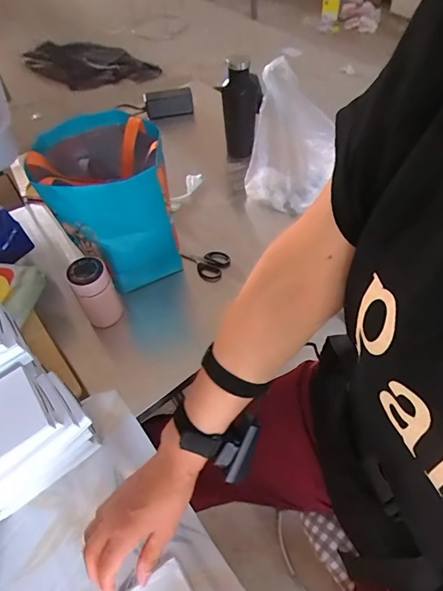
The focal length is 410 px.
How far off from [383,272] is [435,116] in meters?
0.09

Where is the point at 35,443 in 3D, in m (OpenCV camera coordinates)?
(-0.205, 0.163, 0.445)

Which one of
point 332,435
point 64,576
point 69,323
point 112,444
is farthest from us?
point 69,323

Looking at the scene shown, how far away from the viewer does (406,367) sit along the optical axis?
25.4cm

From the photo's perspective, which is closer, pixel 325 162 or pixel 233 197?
pixel 325 162

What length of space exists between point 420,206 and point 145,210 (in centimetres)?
48.9

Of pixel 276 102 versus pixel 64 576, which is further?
pixel 276 102

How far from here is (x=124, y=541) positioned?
0.41 m

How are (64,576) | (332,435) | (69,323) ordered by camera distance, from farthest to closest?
(69,323)
(64,576)
(332,435)

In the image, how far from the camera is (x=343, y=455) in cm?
40.4

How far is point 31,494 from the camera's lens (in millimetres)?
512

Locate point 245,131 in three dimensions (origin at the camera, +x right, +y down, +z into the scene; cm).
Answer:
(6.0, -40.8, 101.0)

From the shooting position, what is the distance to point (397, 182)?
0.24 meters

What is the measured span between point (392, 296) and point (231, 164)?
831 mm

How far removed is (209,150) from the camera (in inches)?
49.34

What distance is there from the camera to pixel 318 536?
55.1 cm

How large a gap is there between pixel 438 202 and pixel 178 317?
2.347ft

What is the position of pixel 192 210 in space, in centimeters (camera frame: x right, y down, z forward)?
(-6.7, -19.4, 92.2)

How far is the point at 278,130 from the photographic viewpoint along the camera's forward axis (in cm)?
84.5

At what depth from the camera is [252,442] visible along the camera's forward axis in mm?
436

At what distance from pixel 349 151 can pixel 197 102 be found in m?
1.03

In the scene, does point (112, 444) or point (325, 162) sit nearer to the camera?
point (112, 444)

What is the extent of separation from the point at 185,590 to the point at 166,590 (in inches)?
0.81
